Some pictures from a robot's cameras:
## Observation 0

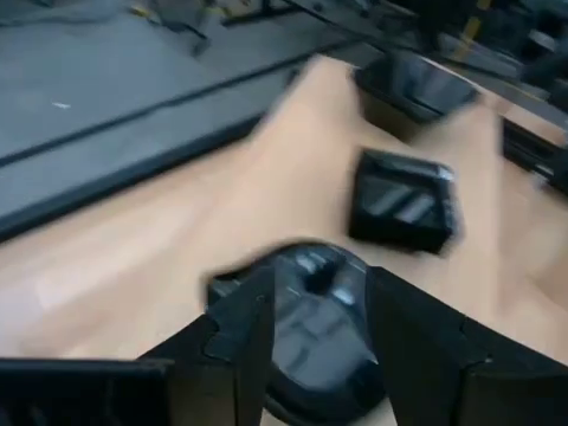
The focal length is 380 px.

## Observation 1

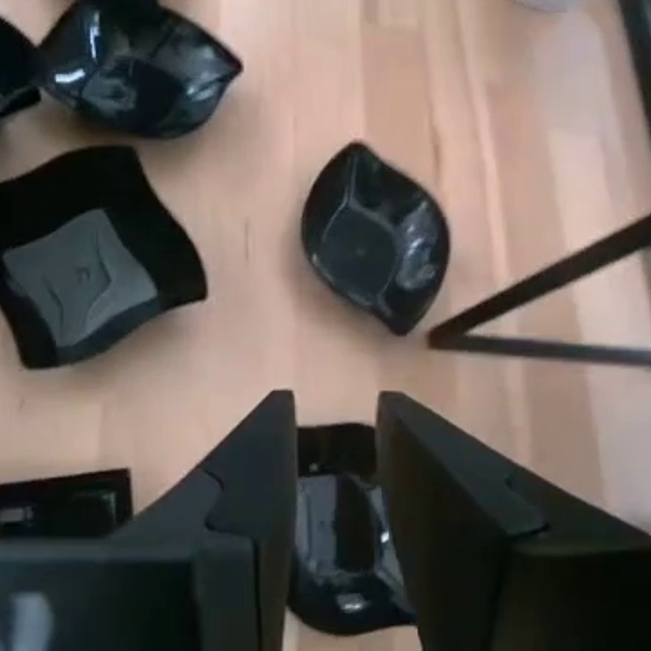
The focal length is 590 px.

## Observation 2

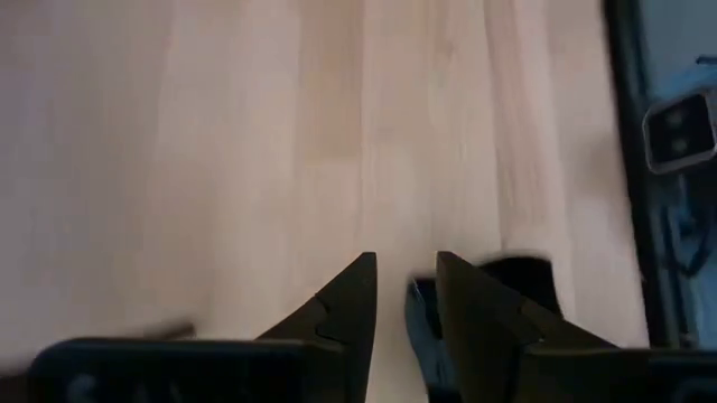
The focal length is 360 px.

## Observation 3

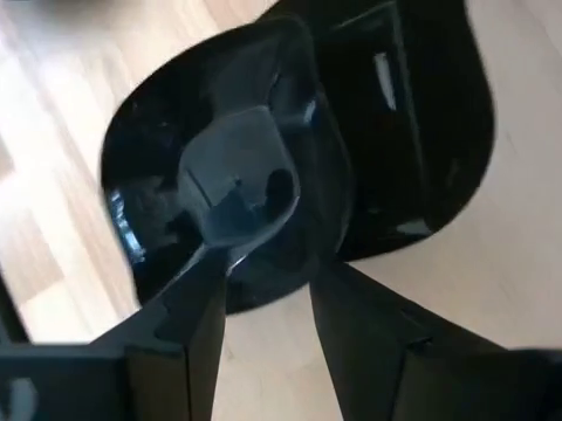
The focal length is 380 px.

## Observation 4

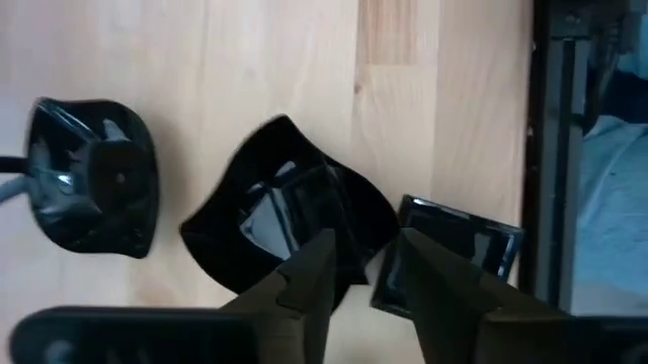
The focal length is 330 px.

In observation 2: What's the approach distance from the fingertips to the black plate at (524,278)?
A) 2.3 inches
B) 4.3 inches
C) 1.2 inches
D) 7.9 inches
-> B
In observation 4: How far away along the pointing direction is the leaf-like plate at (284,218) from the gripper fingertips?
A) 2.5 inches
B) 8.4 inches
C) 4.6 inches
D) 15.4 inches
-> A
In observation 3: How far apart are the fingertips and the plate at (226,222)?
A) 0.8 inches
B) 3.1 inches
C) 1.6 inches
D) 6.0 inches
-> A
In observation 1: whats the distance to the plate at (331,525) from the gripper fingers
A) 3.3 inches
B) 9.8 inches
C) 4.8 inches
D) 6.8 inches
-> D
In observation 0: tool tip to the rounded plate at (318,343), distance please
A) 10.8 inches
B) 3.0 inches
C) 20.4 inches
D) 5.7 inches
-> B
